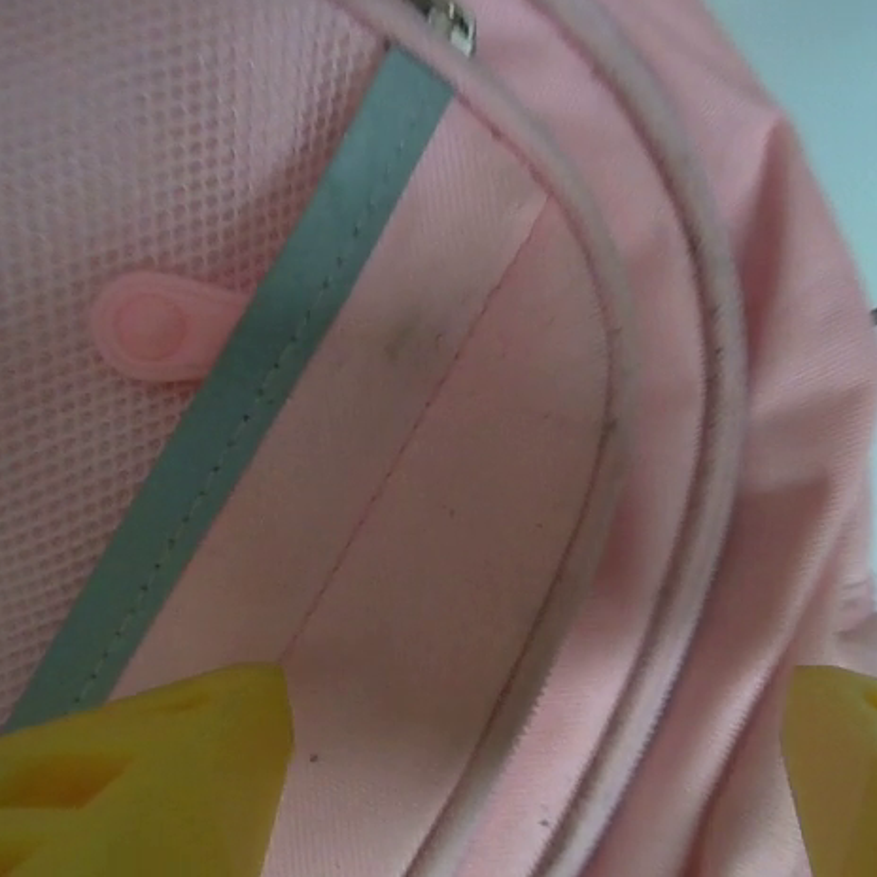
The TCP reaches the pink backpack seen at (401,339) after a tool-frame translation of 19 mm left, 36 mm up and 32 mm forward.
